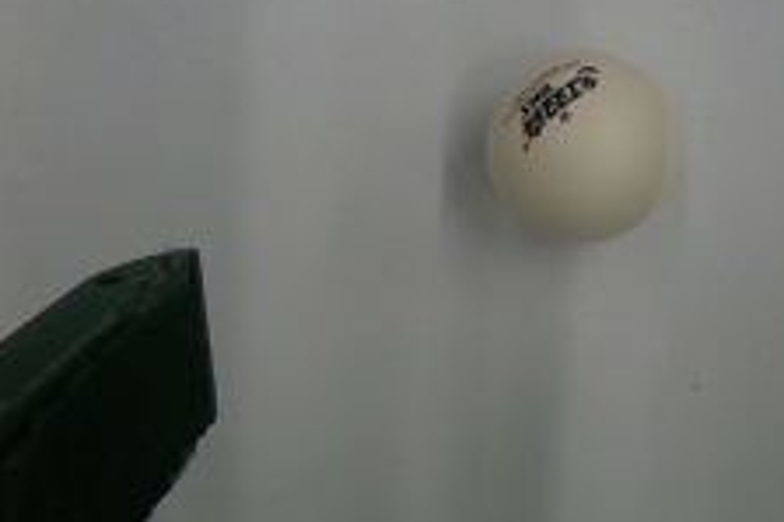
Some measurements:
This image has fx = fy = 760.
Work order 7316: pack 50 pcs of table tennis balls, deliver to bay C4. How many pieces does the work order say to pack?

50 pcs

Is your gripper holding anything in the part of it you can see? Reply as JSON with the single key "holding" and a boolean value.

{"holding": false}

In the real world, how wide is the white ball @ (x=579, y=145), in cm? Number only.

3.7

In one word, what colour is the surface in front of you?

Grey

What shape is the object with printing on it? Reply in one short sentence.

It is round, like a sphere.

